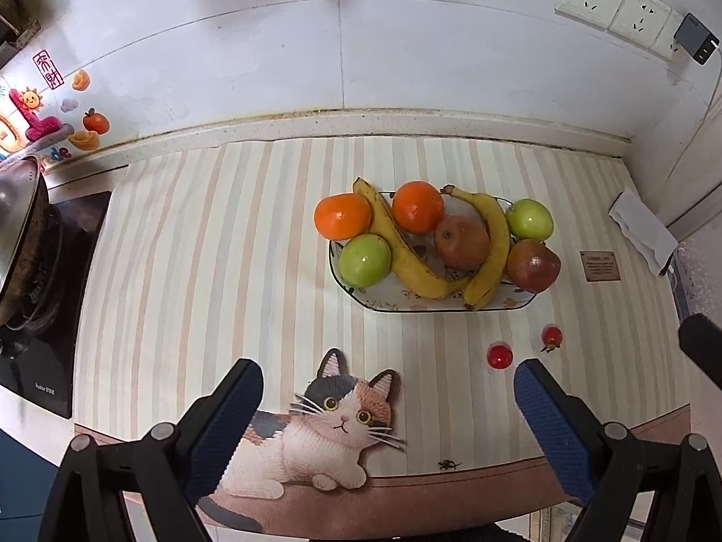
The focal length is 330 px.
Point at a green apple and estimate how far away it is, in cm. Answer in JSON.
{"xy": [364, 259], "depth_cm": 34.8}
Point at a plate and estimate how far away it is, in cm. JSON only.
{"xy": [388, 296], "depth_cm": 38.6}
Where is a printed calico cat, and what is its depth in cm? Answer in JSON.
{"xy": [343, 414], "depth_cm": 34.2}
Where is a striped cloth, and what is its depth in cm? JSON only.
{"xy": [211, 269], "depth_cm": 39.8}
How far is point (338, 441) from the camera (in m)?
0.33
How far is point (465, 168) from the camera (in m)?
0.48
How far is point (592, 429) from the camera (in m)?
0.07
